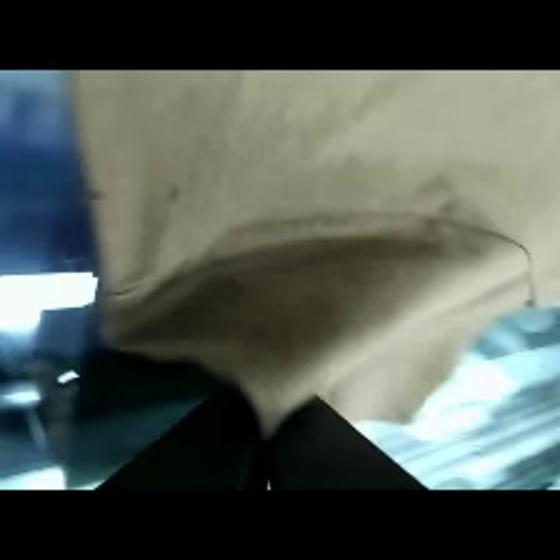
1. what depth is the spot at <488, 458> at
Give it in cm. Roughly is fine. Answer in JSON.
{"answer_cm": 45}
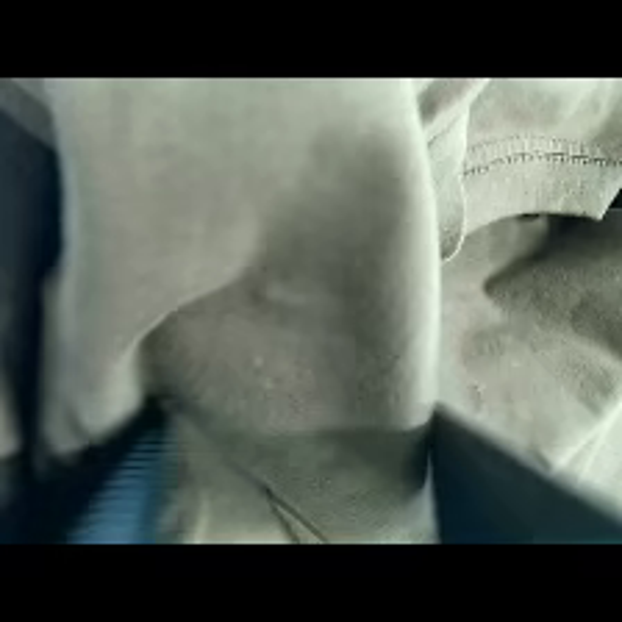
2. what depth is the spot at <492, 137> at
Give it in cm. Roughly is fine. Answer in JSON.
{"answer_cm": 24}
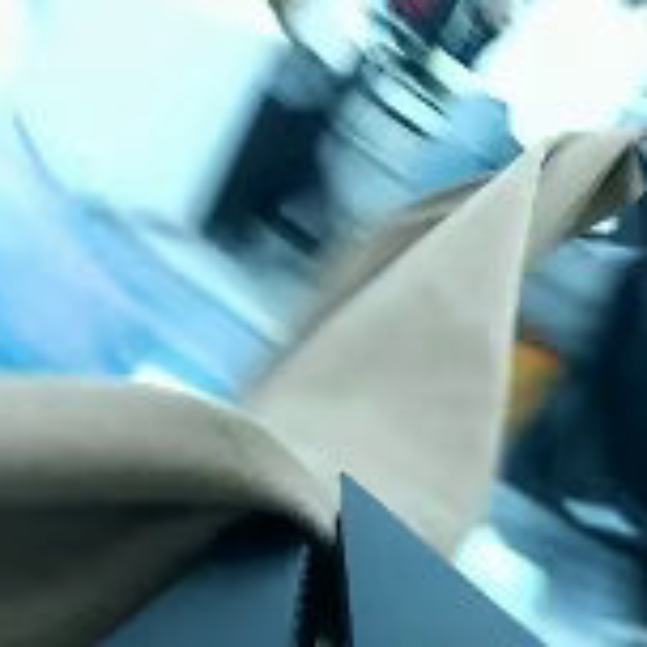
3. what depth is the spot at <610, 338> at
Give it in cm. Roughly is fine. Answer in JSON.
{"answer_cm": 172}
